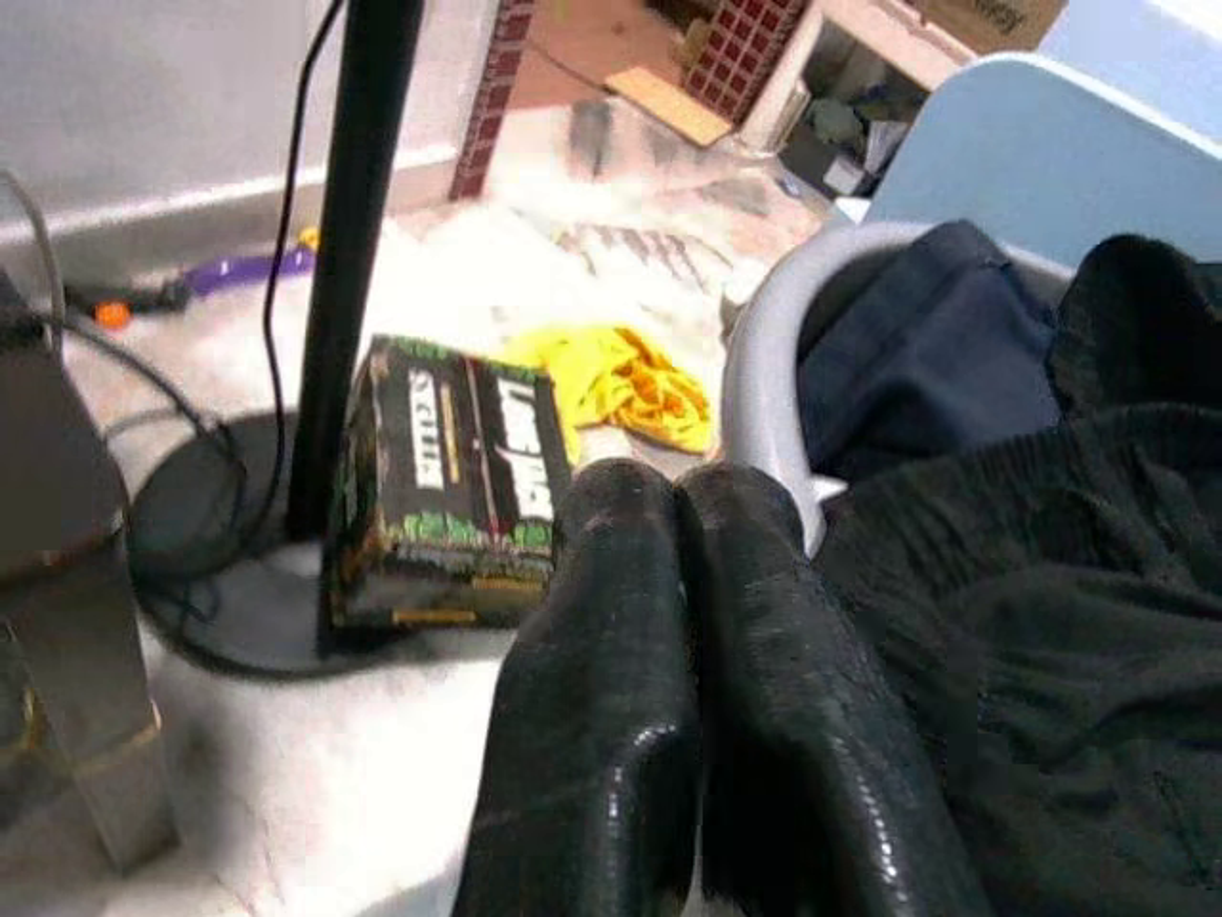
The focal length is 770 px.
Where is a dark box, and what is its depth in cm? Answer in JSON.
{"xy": [451, 486], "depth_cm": 70.6}
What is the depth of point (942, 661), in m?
0.11
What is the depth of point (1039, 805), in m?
0.10
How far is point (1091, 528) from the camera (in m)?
0.21
